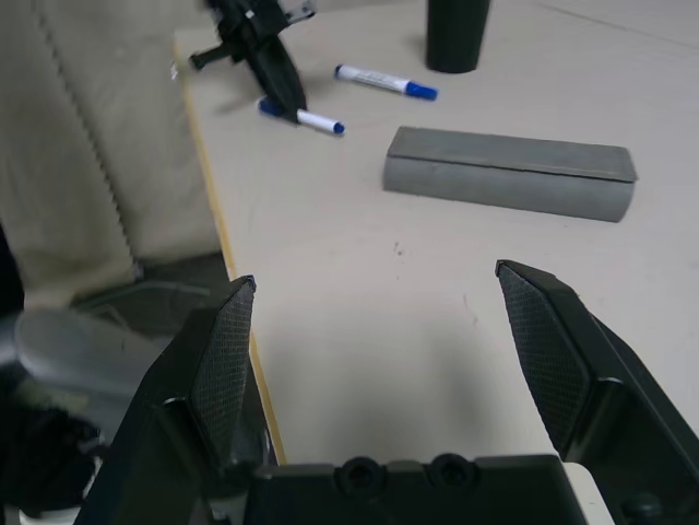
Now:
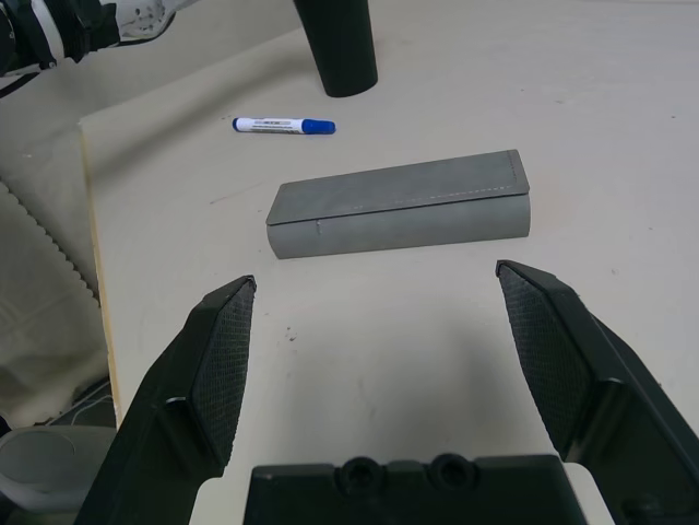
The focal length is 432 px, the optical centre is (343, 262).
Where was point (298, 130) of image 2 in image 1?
[400, 90]
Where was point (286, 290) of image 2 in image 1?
[392, 217]
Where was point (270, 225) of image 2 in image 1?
[389, 156]
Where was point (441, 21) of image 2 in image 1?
[539, 30]
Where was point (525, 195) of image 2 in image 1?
[631, 183]
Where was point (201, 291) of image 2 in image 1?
[309, 200]
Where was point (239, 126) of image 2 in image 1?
[342, 73]
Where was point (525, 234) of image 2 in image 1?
[617, 220]
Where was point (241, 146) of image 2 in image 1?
[343, 90]
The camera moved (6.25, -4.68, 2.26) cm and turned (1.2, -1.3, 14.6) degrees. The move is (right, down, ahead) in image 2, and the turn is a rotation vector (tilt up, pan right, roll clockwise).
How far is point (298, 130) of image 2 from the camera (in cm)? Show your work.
In image 1: (400, 90)
Lens distortion: small
Without the rotation = (400, 90) rotated by (-1.2, 1.3, -14.6) degrees = (366, 90)
Disparity in x = 366 - 298 = 68 px
Pixels from centre = 366 - 343 = 23 px
Depth = (focal length · move right - pixels from centre · move ahead) / disparity = (432 · 6.25 - 23 · 2.26) / 68 = (2700 - 51.98) / 68 = 2648.02 / 68 = 38.9 cm
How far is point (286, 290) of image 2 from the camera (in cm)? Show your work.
In image 1: (392, 217)
Lens distortion: small
Without the rotation = (392, 217) rotated by (-1.2, 1.3, -14.6) degrees = (390, 214)
Disparity in x = 390 - 286 = 104 px
Pixels from centre = 390 - 343 = 47 px
Depth = (focal length · move right - pixels from centre · move ahead) / disparity = (432 · 6.25 - 47 · 2.26) / 104 = (2700 - 106.22) / 104 = 2593.78 / 104 = 24.9 cm
